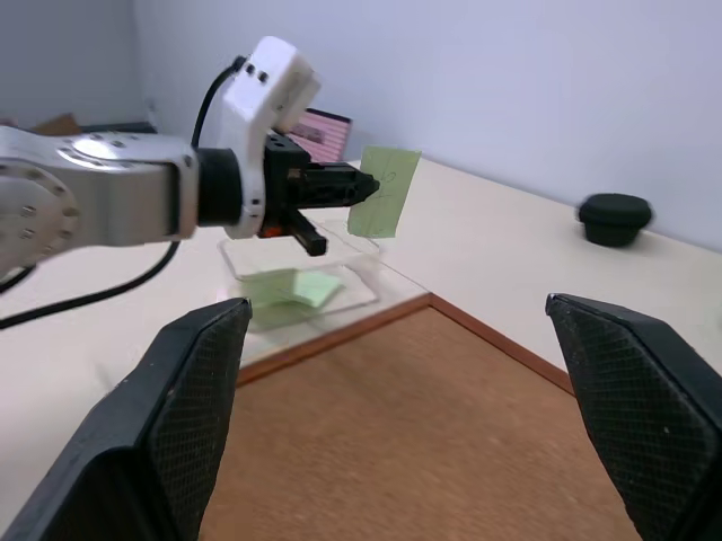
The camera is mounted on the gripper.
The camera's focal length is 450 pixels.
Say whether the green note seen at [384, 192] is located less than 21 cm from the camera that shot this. No
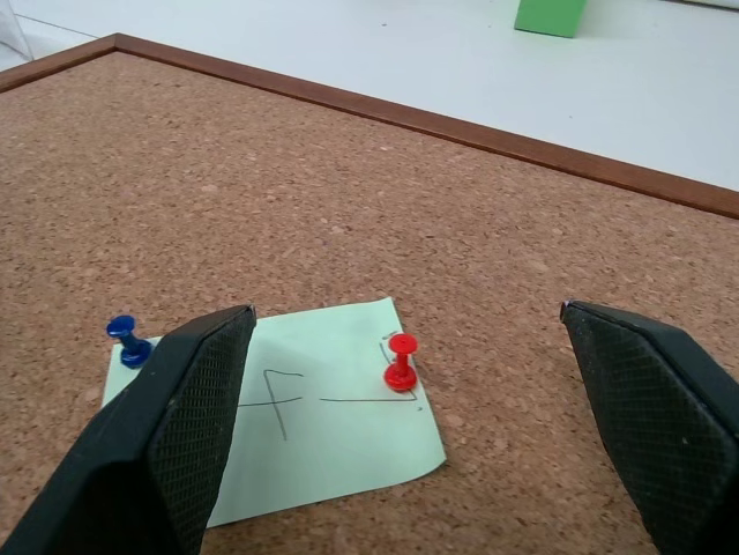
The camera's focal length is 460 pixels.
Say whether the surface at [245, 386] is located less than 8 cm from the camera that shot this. No
